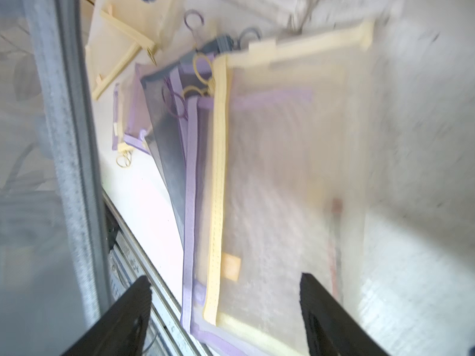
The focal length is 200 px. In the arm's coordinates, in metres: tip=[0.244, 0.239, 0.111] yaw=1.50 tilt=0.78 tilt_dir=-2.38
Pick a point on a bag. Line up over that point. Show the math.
Bag: at (282, 197)
Spot straight below the gripper: (291, 237)
Offset right in the image ≈ -0.007 m
Offset up in the image ≈ 0.033 m
Image right, in the arm's axes = (cos(yaw), sin(yaw)) = (cos(1.50), sin(1.50)) = (0.071, 0.997)
Image up, in the arm's axes = (-sin(yaw), cos(yaw)) = (-0.997, 0.071)
Move = offset right × image right + offset up × image up = -0.007 × (0.071, 0.997) + 0.033 × (-0.997, 0.071) = (-0.033, -0.005) m
Goal = tip + move = (0.244, 0.239) + (-0.033, -0.005) = (0.211, 0.234) m
Distance to move = √((-0.033)² + (-0.005)²) = 0.033 m
Lined up to begin with (within 0.02 m)? 0.033 ≥ 0.02, so no
